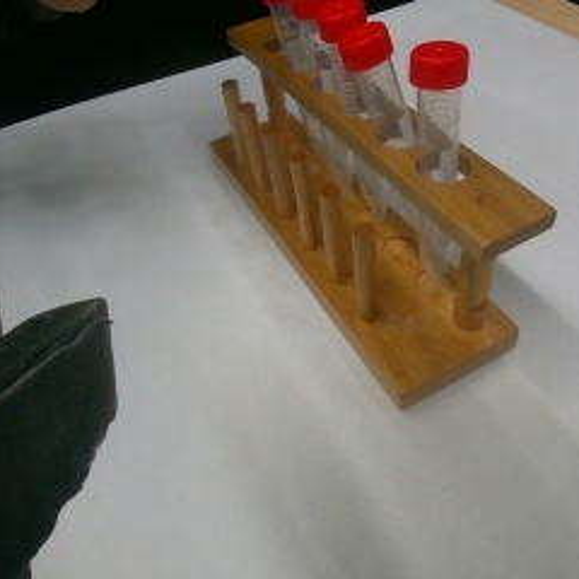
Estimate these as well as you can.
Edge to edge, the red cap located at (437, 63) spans 2.0 cm.
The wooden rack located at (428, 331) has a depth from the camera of 24.7 cm.
